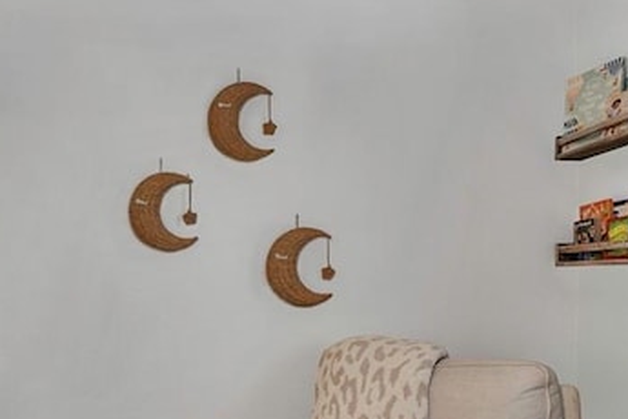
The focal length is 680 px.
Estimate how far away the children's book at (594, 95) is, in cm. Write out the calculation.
Edges: (625, 58), (564, 132)
True size ≈ 33.7 cm
Size in the image = √((625 − 564)² + (132 − 58)²) = 96 px
Distance = focal length × true size ÷ size in the image = 680 × 33.7 ÷ 96 = 238.7 cm
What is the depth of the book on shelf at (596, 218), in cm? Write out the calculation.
Edges: (594, 201), (593, 242)
True size ≈ 14.4 cm
Size in the image = √((594 − 593)² + (242 − 201)²) = 41 px
Distance = focal length × true size ÷ size in the image = 680 × 14.4 ÷ 41 = 238.8 cm
